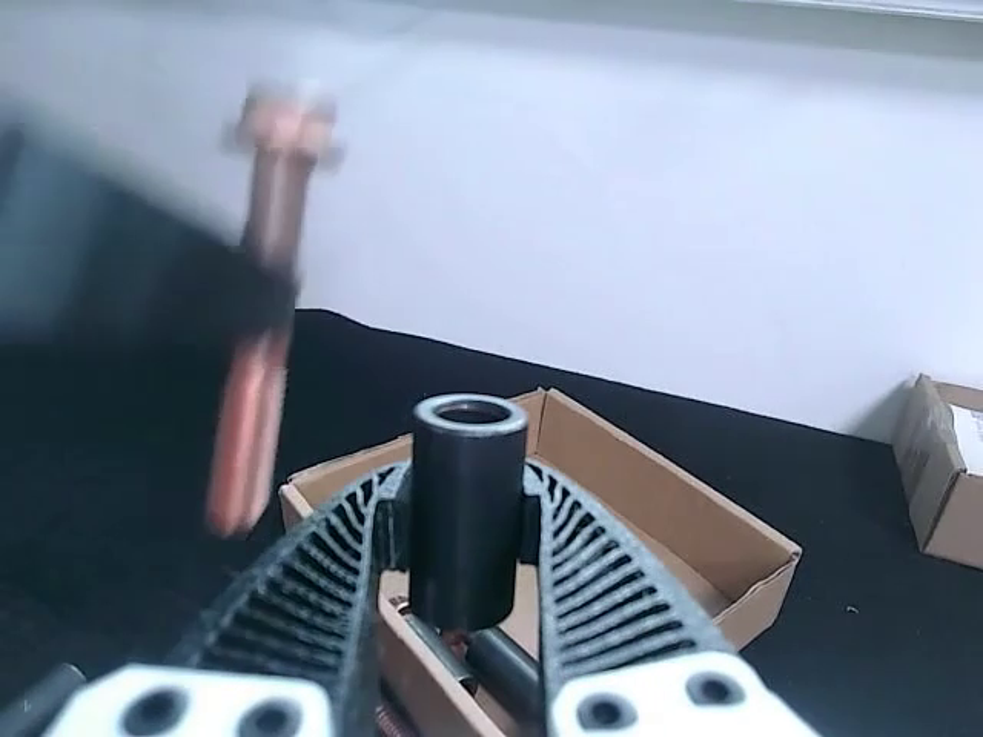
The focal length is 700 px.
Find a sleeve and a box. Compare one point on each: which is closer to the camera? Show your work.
Sleeve: at (466, 516), depth ≈ 11.8 cm
Box: at (676, 516), depth ≈ 33.5 cm
Comparison: 11.8 < 33.5
Closer: sleeve
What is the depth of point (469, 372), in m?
0.522
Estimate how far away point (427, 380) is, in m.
0.514
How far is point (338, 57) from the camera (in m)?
0.473
